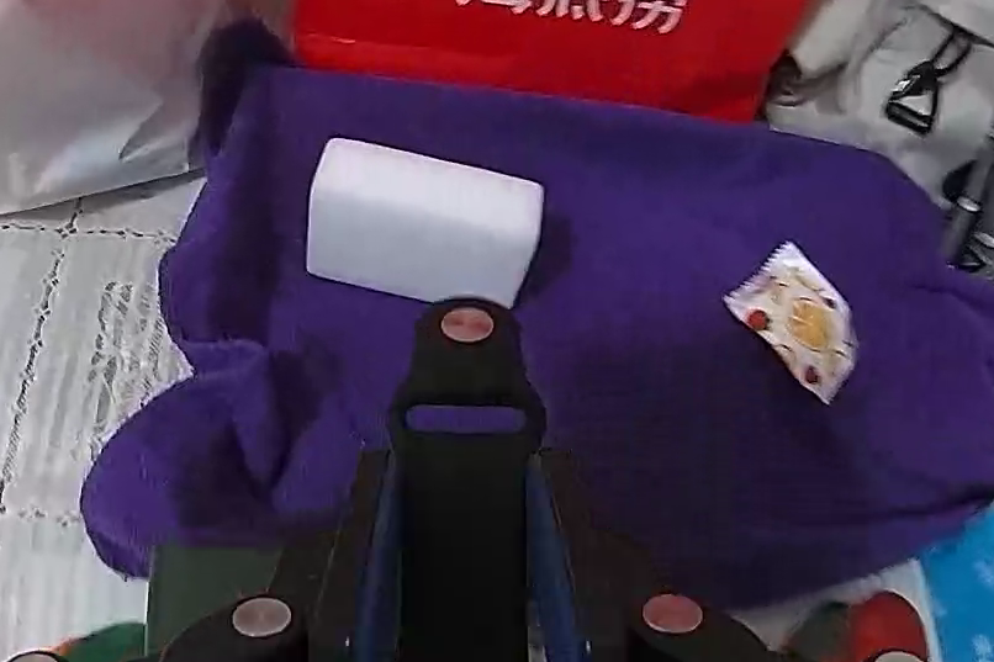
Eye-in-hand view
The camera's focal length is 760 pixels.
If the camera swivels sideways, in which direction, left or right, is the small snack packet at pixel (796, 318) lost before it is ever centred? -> left
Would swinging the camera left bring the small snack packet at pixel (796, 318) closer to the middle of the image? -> no
